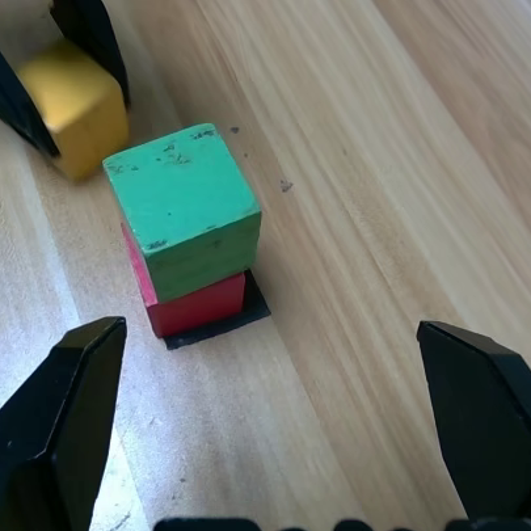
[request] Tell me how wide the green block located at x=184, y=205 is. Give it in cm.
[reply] 3.9 centimeters.
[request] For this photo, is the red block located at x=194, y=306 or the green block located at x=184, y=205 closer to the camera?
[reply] The green block.
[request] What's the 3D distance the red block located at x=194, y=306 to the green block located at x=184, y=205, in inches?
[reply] 2.2 inches.
